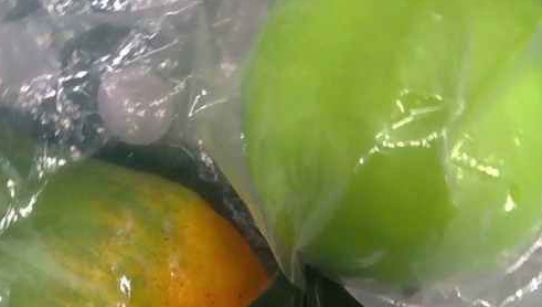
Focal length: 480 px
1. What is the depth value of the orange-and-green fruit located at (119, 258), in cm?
13.2 cm
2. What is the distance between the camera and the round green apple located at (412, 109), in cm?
10.2 cm
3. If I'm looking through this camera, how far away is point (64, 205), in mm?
146 mm
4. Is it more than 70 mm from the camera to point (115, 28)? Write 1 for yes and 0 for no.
1
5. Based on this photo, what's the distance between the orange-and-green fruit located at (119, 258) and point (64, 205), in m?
0.027 m
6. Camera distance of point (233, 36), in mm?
152 mm
